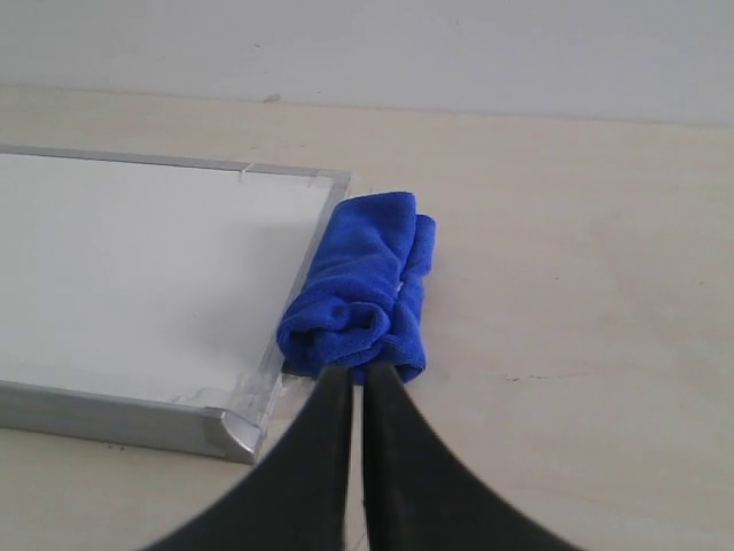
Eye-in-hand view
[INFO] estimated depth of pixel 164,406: 11.6 inches
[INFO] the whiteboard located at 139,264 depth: 17.1 inches
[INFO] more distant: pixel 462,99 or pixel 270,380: pixel 462,99
